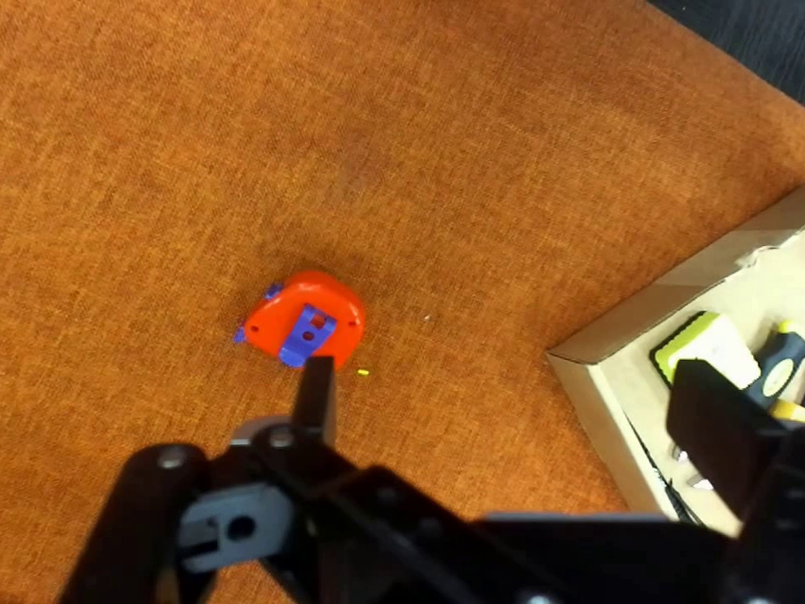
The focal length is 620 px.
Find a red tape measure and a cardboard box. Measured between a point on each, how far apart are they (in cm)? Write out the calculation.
Red tape measure: at (337, 318), depth: about 33.1 cm
Cardboard box: at (604, 419), depth: about 36.3 cm
Offset in the image plane: about 16.6 cm
Depth offset = 36.3 - 33.1 = 3.2 cm
Total distance = sqrt(offset in the image plane^2 + depth offset^2) = sqrt(16.6^2 + 3.2^2) = 16.9 cm
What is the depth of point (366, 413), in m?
0.375
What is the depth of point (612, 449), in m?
0.379
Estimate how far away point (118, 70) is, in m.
0.335
